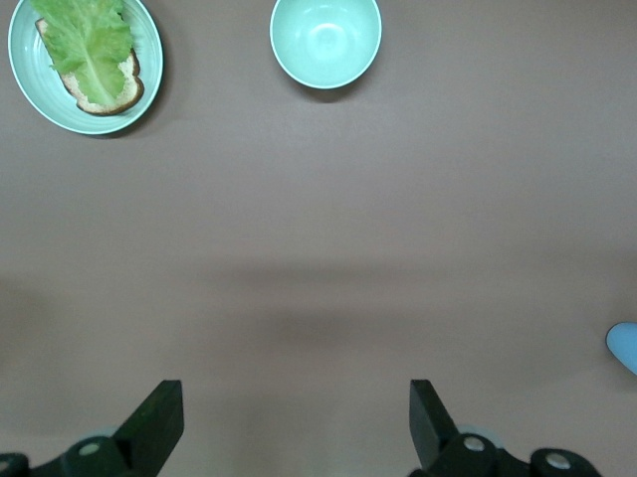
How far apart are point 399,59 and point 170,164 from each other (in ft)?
1.13

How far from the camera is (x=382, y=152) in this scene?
0.53m

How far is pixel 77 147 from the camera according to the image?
54.0cm

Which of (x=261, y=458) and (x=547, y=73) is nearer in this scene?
(x=547, y=73)

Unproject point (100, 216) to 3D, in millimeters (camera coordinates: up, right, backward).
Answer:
(39, -322, -557)

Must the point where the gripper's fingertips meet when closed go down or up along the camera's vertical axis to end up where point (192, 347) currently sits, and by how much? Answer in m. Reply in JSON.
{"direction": "down", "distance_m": 0.099}

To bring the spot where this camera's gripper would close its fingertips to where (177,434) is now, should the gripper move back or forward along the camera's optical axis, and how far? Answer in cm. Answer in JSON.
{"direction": "back", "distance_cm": 2.1}

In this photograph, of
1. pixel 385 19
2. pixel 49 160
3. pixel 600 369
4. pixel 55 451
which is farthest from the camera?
pixel 55 451

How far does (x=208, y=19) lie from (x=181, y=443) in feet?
2.10

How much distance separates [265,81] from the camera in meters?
0.52

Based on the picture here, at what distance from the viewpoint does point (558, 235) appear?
21.67 inches

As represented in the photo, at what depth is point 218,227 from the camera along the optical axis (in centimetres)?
55.7

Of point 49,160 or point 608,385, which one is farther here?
point 608,385

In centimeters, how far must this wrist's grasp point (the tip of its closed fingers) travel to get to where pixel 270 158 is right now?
41.9

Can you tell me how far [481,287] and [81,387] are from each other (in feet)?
2.10

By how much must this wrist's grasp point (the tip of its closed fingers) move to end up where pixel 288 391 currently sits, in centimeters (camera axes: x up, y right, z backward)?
(-17.0, -4.2, -43.9)

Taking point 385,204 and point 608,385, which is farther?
point 608,385

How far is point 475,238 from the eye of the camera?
55.3 cm

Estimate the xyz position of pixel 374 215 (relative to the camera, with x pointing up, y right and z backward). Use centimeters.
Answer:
(3.9, 7.6, -55.0)

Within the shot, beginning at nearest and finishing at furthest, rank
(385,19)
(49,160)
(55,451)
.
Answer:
(385,19) → (49,160) → (55,451)

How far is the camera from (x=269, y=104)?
52.5 cm

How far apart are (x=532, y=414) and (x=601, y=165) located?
1.282 ft

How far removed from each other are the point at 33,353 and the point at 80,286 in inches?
5.50

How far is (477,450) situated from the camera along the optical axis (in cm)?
10.1

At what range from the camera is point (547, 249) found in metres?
0.56

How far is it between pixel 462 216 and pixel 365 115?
196 millimetres

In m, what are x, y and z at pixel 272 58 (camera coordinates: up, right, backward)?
(0.248, -0.066, -0.514)
